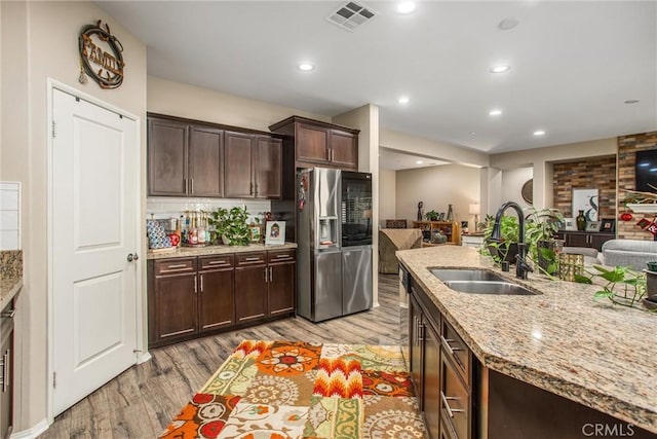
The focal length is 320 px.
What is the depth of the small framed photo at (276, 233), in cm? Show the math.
Endpoints: (274, 220), (274, 245)
Physical size ≈ 31.4 cm
Size in pixels = 245 - 220 = 25 px
Depth = focal length * physical size / size in pixels = 320 * 31.4 / 25 = 401.9 cm
